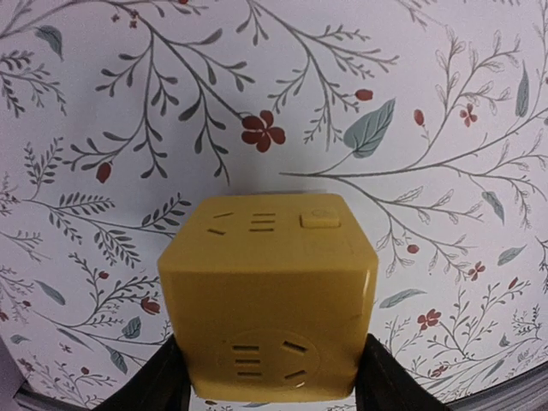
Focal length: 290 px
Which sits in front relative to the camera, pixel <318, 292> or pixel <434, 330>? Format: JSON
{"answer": "pixel <318, 292>"}
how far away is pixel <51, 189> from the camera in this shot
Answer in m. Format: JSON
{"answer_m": 0.127}
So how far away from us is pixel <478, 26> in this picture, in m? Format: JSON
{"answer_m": 0.111}
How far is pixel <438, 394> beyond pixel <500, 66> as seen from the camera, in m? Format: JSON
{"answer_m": 0.088}
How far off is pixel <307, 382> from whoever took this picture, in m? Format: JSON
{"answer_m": 0.081}
